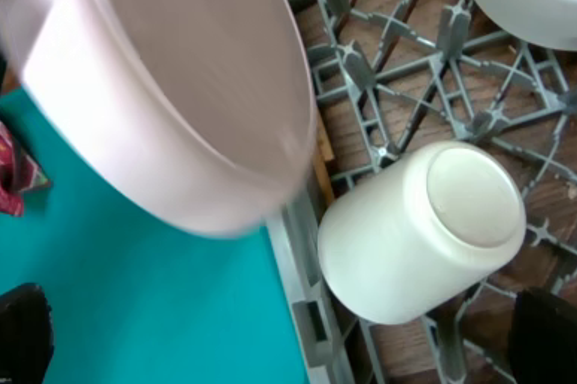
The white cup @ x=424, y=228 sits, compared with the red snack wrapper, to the right in the photo.
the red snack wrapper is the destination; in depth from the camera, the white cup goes farther
